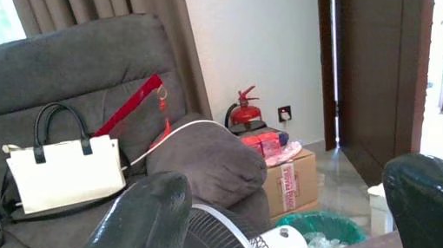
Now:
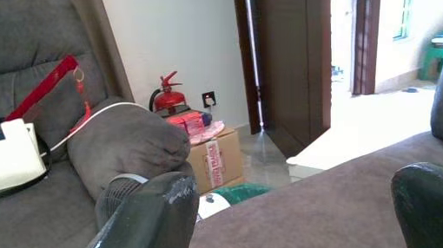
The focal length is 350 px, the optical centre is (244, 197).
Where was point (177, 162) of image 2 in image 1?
[252, 189]
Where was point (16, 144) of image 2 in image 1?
[101, 159]
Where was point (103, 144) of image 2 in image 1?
[180, 166]
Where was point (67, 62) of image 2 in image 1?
[152, 80]
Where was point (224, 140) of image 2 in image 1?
[300, 162]
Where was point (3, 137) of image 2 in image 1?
[90, 152]
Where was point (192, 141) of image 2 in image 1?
[267, 164]
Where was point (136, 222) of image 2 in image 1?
on the gripper
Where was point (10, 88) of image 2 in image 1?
[101, 105]
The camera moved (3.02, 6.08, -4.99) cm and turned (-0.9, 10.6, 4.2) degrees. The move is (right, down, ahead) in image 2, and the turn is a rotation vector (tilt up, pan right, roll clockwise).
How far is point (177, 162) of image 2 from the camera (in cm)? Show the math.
Match in image 1: (252, 189)
Lens distortion: small
Corrected for the turn = (252, 189) rotated by (0.9, -10.6, -4.2) degrees = (186, 185)
Parallax in y = 185 - 162 = 23 px
Pixels from centre = 185 - 197 = -12 px
Depth = (focal length · move down - pixels from centre · move ahead) / parallax = (350 · 6.08 - (-12) · (-4.99)) / 23 = (2128 - 59.88) / 23 = 2068.12 / 23 = 89.9 cm
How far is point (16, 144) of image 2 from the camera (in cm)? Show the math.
Match in image 1: (101, 159)
Lens distortion: small
Corrected for the turn = (101, 159) rotated by (0.9, -10.6, -4.2) degrees = (15, 163)
Parallax in y = 163 - 144 = 19 px
Pixels from centre = 163 - 197 = -34 px
Depth = (focal length · move down - pixels from centre · move ahead) / parallax = (350 · 6.08 - (-34) · (-4.99)) / 19 = (2128 - 169.66) / 19 = 1958.34 / 19 = 103.1 cm
